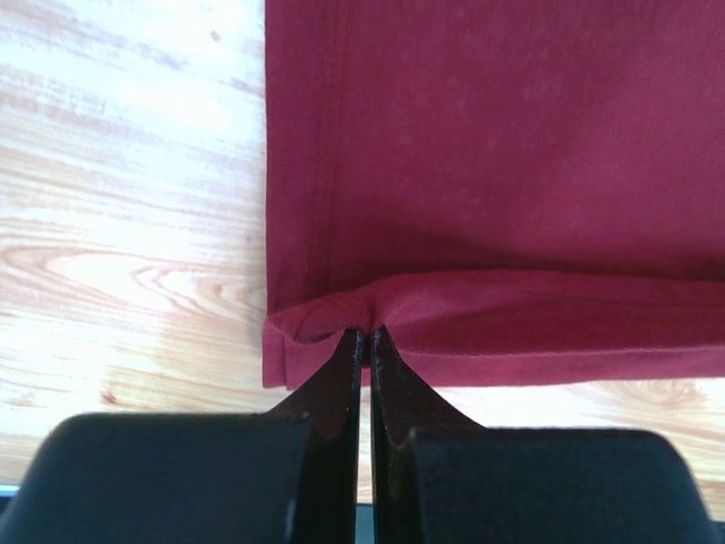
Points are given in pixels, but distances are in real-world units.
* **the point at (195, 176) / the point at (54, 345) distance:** 4 inches
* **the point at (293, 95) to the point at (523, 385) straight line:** 8 inches
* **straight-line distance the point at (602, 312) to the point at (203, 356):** 7 inches
